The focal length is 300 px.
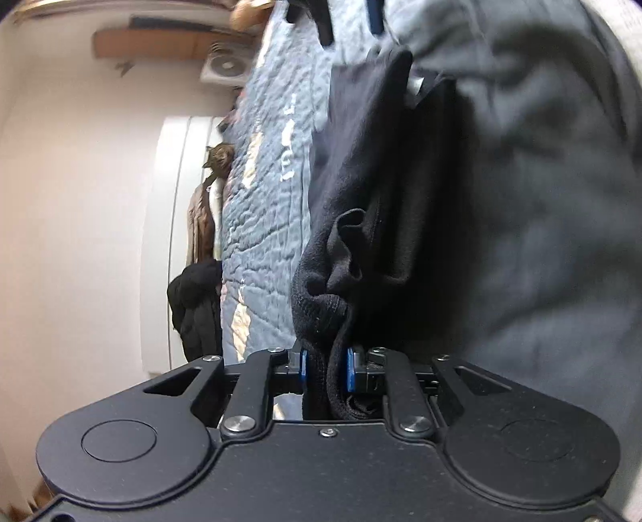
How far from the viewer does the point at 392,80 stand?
5.70 inches

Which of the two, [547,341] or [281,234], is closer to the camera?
[547,341]

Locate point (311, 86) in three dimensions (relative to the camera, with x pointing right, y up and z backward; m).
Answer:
(-0.029, 0.297, -0.439)

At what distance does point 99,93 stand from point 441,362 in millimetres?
2569

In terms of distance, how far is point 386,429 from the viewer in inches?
2.37

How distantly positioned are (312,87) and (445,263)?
15.68 inches

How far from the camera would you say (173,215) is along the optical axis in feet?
5.392

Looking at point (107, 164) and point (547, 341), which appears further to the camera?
point (107, 164)

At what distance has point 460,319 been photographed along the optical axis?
0.167 meters

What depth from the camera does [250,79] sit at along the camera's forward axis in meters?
1.158

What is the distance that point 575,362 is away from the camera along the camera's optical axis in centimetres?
9.7

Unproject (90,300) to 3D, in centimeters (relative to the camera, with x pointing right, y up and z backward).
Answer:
(-147.4, -22.3, -142.2)

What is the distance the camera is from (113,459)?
39mm

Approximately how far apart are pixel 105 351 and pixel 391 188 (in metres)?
2.022

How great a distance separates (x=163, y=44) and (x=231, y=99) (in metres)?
0.719

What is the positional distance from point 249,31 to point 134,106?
3.140 ft

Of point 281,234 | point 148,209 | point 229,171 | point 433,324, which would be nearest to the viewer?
point 433,324

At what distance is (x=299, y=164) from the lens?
460 millimetres

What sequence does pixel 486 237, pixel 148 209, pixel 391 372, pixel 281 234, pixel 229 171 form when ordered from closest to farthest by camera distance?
pixel 391 372 → pixel 486 237 → pixel 281 234 → pixel 229 171 → pixel 148 209

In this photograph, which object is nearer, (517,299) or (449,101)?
(517,299)

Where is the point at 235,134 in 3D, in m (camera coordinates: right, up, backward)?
(-0.460, 0.645, -1.342)

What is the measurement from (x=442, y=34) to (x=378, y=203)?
159mm

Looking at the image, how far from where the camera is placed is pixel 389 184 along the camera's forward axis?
15.7cm
